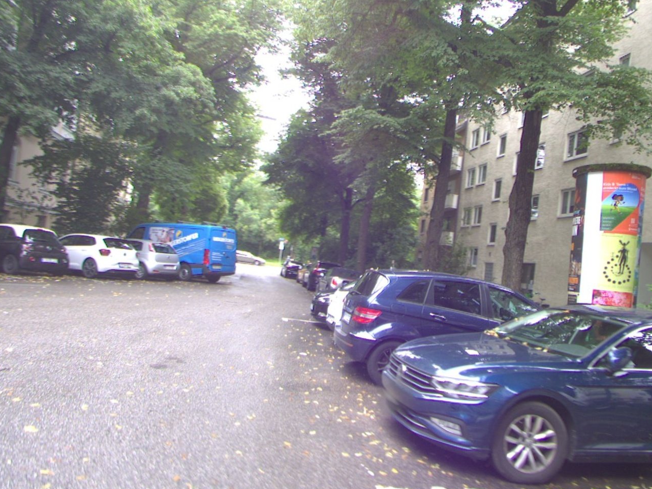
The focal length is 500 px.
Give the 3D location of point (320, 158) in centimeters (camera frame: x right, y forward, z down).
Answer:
(-30, 3466, -566)

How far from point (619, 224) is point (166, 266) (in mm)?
15103

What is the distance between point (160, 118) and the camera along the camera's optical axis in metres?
20.2

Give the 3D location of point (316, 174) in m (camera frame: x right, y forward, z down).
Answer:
(-0.64, 35.92, -4.81)

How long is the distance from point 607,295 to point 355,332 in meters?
6.30

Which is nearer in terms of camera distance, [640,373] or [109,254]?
[640,373]

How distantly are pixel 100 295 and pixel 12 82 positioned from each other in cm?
733

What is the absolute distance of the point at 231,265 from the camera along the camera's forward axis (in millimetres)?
21309

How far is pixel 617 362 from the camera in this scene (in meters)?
3.92

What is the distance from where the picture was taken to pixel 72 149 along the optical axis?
21.2m

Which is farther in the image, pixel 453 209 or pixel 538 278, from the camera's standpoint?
pixel 453 209

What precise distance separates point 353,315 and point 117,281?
12.1 metres

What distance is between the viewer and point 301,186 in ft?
115

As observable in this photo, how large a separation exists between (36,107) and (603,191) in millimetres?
15372

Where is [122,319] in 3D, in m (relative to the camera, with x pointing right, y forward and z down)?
(-3.58, 9.00, 1.28)

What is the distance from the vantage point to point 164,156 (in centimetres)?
2545

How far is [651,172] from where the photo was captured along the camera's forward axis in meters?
10.00

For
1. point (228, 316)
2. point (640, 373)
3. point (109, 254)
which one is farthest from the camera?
point (109, 254)

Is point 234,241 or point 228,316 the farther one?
point 234,241

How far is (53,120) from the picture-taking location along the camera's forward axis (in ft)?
50.9

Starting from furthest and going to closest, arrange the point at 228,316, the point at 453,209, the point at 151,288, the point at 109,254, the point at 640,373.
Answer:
the point at 453,209 → the point at 109,254 → the point at 151,288 → the point at 228,316 → the point at 640,373

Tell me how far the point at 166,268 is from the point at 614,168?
49.3ft

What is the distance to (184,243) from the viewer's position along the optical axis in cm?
2071
